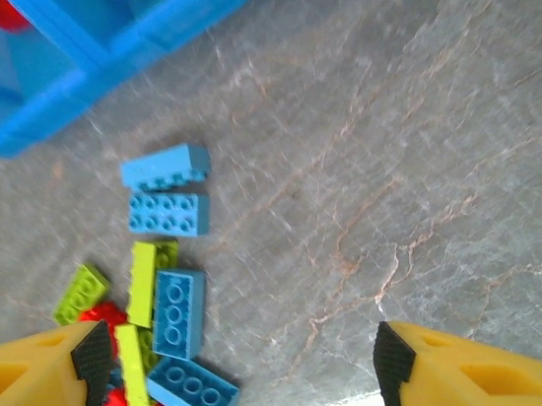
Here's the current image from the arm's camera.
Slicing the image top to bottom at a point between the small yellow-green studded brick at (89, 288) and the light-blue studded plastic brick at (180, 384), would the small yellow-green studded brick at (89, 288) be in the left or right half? left
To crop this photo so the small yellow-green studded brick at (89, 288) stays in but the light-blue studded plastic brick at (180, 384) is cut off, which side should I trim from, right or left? right
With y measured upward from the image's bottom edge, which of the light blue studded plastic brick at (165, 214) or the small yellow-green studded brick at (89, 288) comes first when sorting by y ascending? the small yellow-green studded brick
